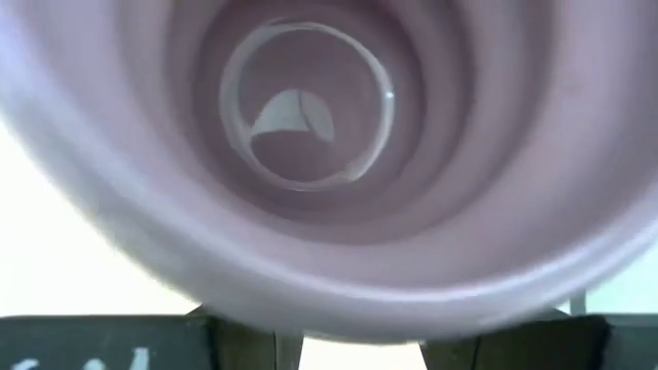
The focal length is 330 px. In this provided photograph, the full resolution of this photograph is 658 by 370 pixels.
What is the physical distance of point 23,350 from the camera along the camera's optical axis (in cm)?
3.6

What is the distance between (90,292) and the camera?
0.257 metres

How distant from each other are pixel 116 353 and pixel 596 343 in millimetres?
53

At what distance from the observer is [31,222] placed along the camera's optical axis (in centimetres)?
24.9

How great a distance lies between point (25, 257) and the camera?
249mm

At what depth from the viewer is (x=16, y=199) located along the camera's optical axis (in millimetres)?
247

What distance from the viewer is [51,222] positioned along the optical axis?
0.251 metres

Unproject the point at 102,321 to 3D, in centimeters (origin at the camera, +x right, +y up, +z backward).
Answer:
(-2.5, -1.5, -3.7)

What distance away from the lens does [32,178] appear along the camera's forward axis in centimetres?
24.8

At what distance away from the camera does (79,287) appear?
256 millimetres

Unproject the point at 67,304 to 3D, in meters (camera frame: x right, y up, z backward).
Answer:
(-0.200, -0.090, -0.255)

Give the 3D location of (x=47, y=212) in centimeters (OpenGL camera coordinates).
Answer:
(-21.1, -1.9, -25.1)

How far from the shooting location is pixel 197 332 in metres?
0.037
